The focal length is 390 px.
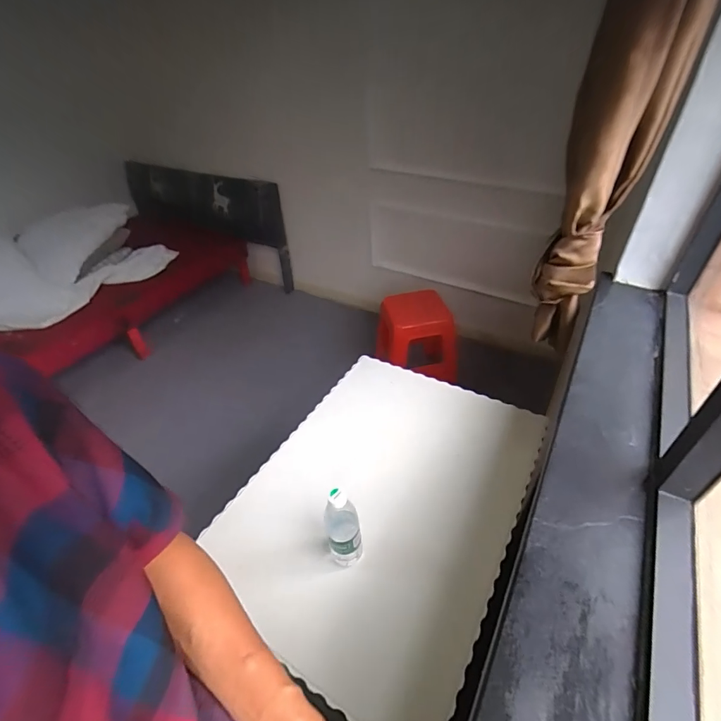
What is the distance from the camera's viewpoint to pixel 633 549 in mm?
525

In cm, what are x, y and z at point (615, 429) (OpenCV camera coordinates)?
(43.4, 11.8, 67.3)

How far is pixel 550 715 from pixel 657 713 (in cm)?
10.4

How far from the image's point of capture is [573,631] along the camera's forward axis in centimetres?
45.1

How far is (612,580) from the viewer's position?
1.631 ft

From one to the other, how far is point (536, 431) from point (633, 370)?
31.8 centimetres

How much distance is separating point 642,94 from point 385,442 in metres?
0.90

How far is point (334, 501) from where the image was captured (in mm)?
691

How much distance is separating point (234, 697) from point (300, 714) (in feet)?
0.20

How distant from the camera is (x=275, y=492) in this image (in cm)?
100.8

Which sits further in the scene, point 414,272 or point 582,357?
point 414,272

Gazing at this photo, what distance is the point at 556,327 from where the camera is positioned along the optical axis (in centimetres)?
107.2

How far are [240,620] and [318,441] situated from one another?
2.373ft

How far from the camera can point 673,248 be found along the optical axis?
90.8 centimetres

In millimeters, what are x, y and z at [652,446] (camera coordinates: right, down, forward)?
(470, 138, 636)

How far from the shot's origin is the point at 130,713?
249 mm

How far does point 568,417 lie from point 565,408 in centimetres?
2.3

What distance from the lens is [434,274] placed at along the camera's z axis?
8.523 feet

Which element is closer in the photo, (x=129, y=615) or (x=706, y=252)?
(x=129, y=615)

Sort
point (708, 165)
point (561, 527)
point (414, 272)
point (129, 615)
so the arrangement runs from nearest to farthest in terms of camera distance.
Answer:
point (129, 615)
point (561, 527)
point (708, 165)
point (414, 272)

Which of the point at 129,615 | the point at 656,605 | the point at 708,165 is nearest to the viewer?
the point at 129,615

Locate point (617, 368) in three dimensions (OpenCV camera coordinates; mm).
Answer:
(511, 16, 784)

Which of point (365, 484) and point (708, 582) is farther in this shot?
point (365, 484)
